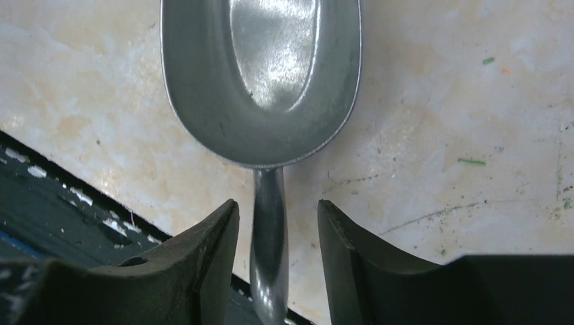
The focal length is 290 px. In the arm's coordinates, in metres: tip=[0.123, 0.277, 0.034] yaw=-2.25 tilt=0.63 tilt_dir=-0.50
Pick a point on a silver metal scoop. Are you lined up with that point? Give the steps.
Silver metal scoop: at (262, 55)
Going straight down, the gripper lands at: (279, 204)
Gap right in the picture ≈ -0.012 m
Gap up in the picture ≈ 0.074 m
Picture right, in the arm's axes = (cos(yaw), sin(yaw)) = (cos(-2.25), sin(-2.25)) = (-0.628, -0.778)
Picture up, in the arm's axes = (-sin(yaw), cos(yaw)) = (0.778, -0.628)
Move = gap right × picture right + gap up × picture up = -0.012 × (-0.628, -0.778) + 0.074 × (0.778, -0.628) = (0.065, -0.037) m
Target = tip + move = (0.123, 0.277) + (0.065, -0.037) = (0.188, 0.240) m
Length of the move = √(0.065² + (-0.037)²) = 0.075 m
Lined up (within 0.02 m)? 0.075 ≥ 0.02, so no
